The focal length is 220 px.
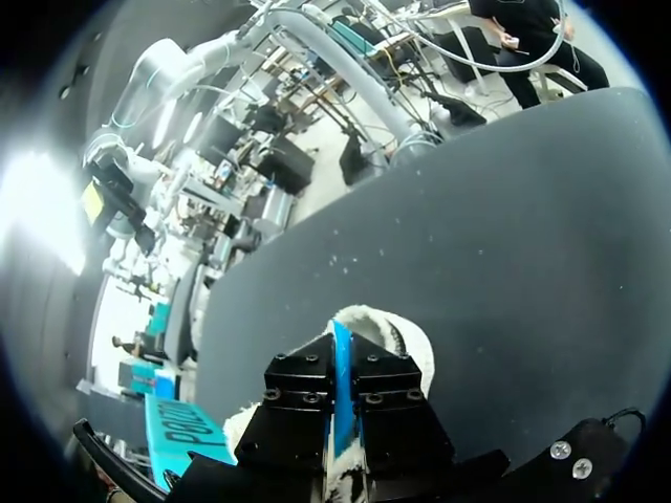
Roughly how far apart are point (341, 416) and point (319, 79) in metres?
0.853

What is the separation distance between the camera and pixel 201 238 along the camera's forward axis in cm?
346.8

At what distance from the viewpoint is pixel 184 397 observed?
833 mm

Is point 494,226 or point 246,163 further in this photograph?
point 246,163

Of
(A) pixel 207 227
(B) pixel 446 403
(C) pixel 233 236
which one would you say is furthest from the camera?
(A) pixel 207 227

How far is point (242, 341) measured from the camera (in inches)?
13.49

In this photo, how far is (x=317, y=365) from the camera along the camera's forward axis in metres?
0.081

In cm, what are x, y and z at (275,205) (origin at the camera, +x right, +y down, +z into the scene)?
(-63.1, -48.9, 199.4)

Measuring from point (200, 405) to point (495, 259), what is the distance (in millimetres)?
662

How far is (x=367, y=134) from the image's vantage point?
0.796 meters

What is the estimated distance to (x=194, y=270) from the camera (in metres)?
1.115

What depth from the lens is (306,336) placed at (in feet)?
0.788

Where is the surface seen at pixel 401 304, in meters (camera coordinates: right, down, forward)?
(0.050, 0.040, 0.181)

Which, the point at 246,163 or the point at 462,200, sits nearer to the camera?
the point at 462,200

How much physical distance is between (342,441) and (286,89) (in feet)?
14.876

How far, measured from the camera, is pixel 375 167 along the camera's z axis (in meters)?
1.007

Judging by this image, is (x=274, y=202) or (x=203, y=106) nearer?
(x=274, y=202)

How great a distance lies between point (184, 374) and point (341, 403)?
1357 millimetres

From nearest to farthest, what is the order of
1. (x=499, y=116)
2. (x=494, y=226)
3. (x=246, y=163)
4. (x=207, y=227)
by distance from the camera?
(x=494, y=226) → (x=499, y=116) → (x=246, y=163) → (x=207, y=227)

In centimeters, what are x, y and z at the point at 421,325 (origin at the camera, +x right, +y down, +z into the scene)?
(6.2, 5.3, 16.0)

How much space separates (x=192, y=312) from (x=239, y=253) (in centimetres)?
196.7

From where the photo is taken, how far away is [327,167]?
6.897 ft

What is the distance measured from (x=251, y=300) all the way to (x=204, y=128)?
234.13 inches
